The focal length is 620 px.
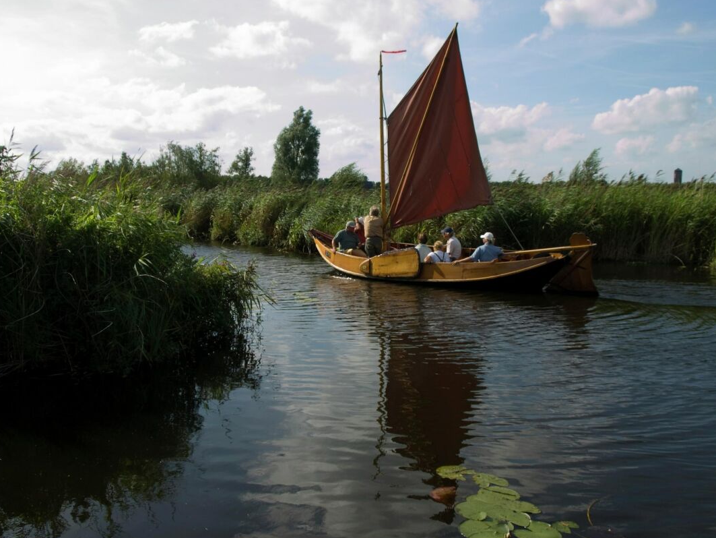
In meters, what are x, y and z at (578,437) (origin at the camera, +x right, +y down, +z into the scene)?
(1.81, 1.38, 5.15)

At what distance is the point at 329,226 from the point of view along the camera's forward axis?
22.9 metres

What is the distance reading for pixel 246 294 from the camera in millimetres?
8099

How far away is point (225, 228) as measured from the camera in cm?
2852

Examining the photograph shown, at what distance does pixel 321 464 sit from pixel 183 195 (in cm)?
3047

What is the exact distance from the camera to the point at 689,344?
8.67 meters

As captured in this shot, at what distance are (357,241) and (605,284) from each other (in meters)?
6.46

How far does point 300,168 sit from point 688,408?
52.7 meters

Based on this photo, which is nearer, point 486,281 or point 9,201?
point 9,201

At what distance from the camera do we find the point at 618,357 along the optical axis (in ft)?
26.0

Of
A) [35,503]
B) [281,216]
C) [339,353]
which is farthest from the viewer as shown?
[281,216]

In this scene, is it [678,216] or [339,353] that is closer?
[339,353]

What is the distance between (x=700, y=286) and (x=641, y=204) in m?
5.57

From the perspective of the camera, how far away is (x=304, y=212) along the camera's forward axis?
24.3 meters

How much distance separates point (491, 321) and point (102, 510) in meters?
7.62

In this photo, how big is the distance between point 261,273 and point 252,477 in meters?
12.4

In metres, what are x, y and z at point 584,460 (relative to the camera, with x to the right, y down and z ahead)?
(1.68, 1.42, 4.69)

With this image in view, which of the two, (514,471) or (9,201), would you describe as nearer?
(514,471)

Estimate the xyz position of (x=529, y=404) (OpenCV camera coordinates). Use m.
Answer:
(1.65, 1.30, 6.05)

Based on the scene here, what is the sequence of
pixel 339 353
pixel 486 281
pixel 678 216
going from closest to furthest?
pixel 339 353 < pixel 486 281 < pixel 678 216

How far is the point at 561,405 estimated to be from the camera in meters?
6.00

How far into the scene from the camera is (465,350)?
27.2ft

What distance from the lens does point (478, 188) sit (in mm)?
16019
